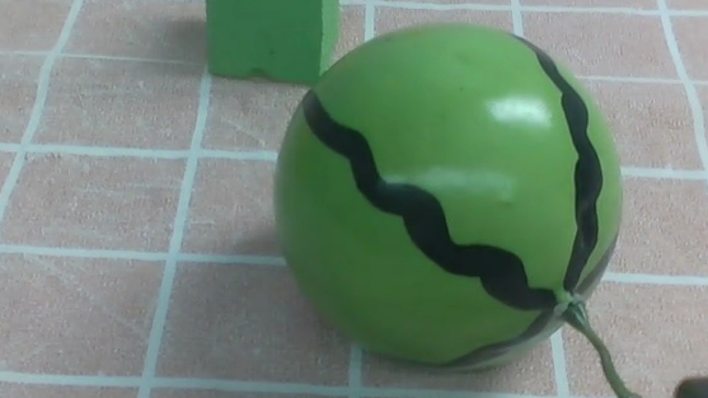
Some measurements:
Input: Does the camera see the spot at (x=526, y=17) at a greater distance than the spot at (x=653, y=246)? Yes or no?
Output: yes
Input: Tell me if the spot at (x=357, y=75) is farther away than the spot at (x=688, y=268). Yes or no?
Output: no
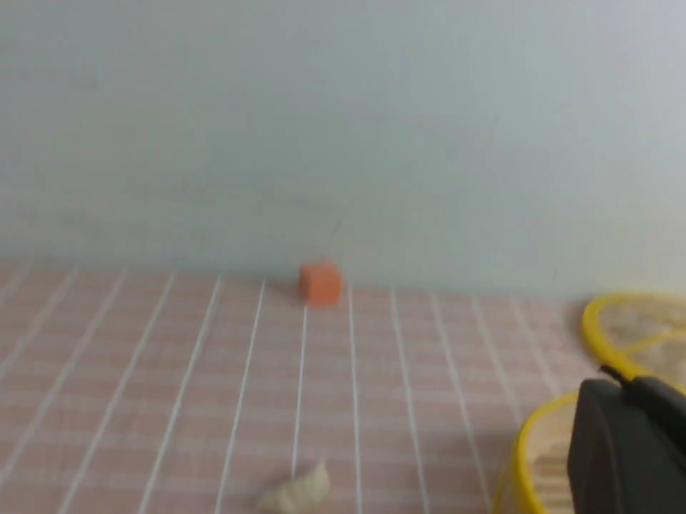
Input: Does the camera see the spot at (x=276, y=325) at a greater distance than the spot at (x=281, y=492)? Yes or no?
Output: yes
